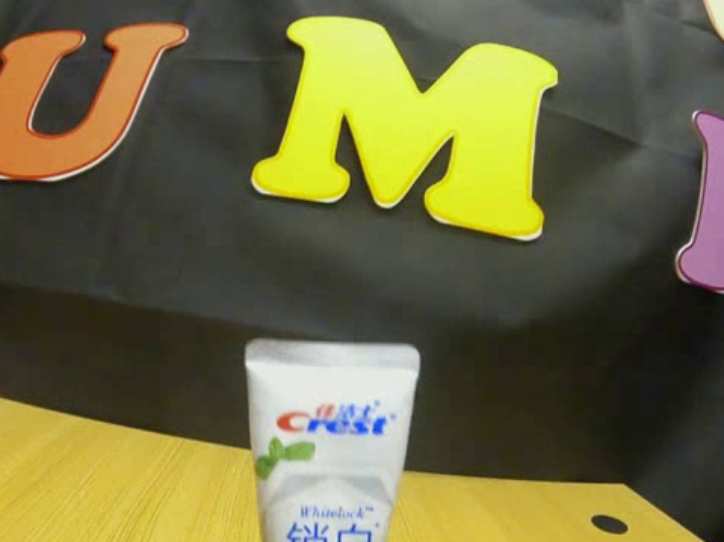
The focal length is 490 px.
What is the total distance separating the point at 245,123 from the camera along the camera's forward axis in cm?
55.7

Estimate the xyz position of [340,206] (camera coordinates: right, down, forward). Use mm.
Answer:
(-24, -87, 563)

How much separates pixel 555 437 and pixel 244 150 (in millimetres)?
572

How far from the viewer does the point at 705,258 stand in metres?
0.578

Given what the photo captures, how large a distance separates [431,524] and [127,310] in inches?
16.79

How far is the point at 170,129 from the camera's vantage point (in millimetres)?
544

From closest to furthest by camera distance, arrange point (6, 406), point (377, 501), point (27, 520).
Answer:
1. point (377, 501)
2. point (27, 520)
3. point (6, 406)

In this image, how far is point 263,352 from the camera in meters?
0.099

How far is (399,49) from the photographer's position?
0.583 meters

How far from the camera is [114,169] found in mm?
529

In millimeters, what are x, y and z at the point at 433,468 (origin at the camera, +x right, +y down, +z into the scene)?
(94, 277, 553)

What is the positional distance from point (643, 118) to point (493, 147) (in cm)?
28.7

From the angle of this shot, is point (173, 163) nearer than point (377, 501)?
No

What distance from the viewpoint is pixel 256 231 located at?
547mm

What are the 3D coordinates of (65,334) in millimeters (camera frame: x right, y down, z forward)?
(-355, 71, 498)

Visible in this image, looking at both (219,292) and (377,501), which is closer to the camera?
(377,501)

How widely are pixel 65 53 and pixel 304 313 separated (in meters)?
0.547

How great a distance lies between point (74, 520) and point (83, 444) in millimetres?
151

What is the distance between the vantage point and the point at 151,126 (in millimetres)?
541

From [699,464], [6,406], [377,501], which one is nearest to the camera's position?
[377,501]

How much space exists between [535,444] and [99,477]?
0.526 m

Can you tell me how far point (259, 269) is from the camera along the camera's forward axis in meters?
0.543
